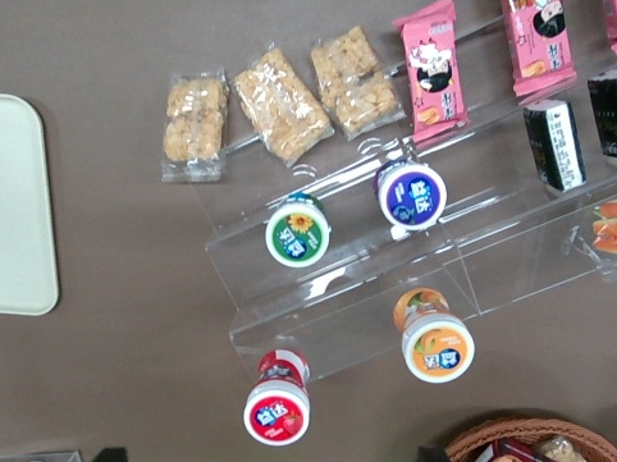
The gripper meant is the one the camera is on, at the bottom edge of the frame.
Forward distance along the tool axis, fingertips to the green gum located at [297, 234], in cm? Answer in JSON.

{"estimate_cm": 28}

